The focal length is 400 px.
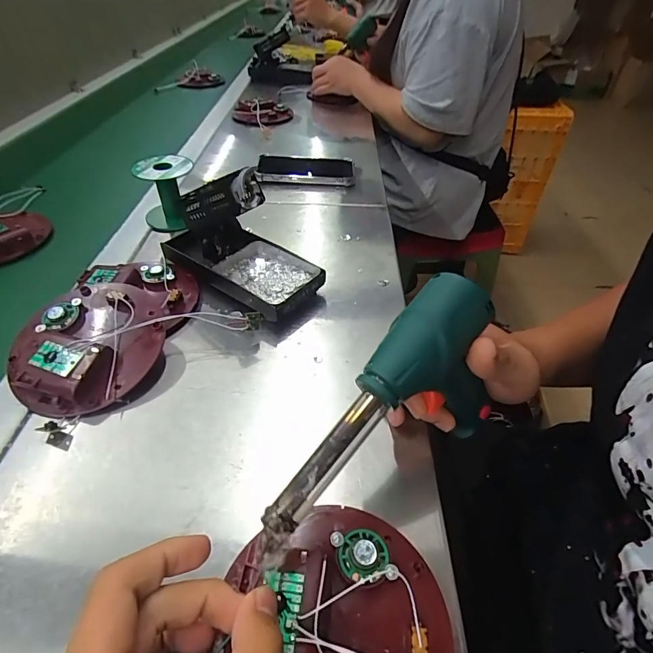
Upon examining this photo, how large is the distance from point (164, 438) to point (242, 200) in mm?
203

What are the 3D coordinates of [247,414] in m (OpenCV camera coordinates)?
(-0.061, 0.067, 0.307)

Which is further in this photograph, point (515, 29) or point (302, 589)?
point (515, 29)

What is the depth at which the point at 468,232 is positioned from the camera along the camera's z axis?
1.014 m

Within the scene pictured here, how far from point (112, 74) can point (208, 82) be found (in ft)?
0.868

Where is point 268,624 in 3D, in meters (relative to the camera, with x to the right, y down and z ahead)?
(-0.025, 0.129, 0.174)

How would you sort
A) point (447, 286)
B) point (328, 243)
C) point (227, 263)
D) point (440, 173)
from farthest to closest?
point (440, 173) → point (328, 243) → point (227, 263) → point (447, 286)

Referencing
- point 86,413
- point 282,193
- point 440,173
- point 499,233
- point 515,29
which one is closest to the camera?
point 86,413

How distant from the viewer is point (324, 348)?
35.7 cm

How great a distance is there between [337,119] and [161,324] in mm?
699

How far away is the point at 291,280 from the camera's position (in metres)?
0.404

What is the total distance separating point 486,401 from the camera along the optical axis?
0.305 metres

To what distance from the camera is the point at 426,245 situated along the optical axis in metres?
1.012

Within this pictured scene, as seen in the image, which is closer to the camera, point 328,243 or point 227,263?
point 227,263

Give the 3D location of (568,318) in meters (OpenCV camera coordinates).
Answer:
(0.223, -0.008, 0.372)

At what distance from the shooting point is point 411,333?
0.731 ft

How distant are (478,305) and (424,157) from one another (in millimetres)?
763

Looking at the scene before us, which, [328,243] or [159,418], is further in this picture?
[328,243]

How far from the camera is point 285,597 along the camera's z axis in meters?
0.202

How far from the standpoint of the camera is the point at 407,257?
1031 millimetres

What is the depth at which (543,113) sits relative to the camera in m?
1.477

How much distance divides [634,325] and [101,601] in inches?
13.22

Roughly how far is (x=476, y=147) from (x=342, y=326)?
26.82 inches
